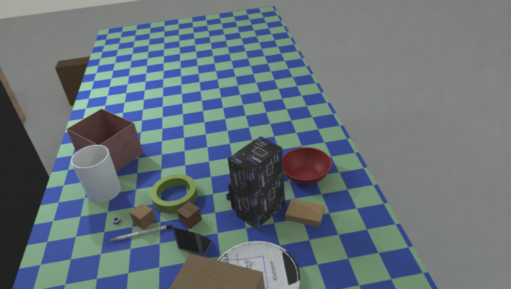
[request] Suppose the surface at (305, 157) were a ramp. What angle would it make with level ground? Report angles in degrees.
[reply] About 52 deg
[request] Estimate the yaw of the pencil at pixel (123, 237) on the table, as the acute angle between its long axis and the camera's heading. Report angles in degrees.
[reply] About 80 deg
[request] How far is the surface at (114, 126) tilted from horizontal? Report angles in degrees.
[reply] About 90 deg
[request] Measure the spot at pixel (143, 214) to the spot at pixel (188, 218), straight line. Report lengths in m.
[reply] About 0.100 metres
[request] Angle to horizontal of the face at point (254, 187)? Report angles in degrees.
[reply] About 90 deg
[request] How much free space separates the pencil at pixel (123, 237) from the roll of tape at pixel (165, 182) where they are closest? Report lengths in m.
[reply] About 0.036 metres
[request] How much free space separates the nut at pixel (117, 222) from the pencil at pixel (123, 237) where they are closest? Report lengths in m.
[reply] About 0.040 metres
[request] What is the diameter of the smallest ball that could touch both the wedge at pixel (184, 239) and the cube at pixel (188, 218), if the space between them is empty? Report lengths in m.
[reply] About 0.015 metres
